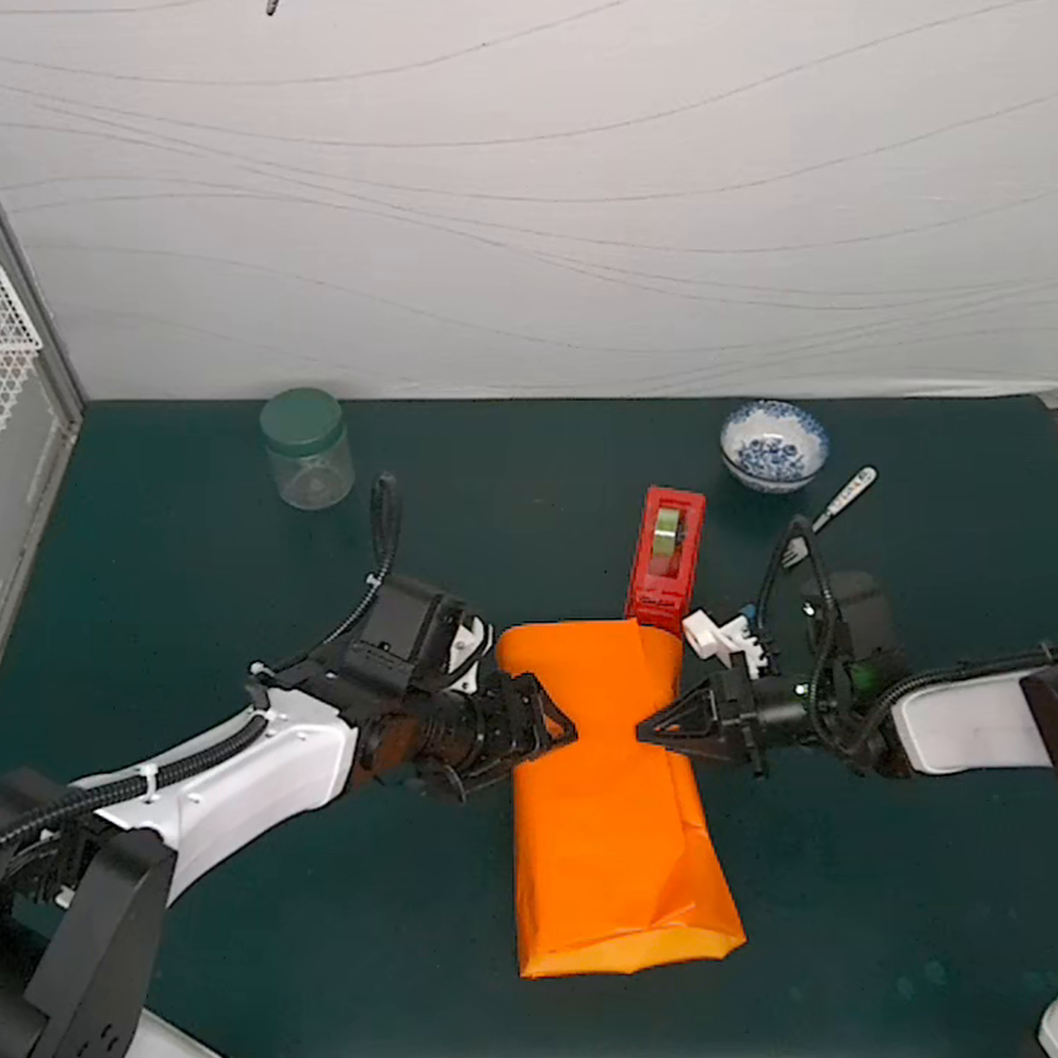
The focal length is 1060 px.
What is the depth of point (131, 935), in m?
0.44
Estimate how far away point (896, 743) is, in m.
0.74
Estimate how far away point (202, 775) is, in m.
0.53
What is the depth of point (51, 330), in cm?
117.7
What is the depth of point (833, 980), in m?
0.83
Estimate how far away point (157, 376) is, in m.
1.23
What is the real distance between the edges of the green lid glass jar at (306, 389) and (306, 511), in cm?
13.7
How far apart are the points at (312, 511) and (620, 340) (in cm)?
39.8
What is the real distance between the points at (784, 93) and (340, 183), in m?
0.43
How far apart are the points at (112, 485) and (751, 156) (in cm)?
76.2
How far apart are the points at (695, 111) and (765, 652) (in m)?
0.51
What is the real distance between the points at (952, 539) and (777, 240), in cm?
36.5
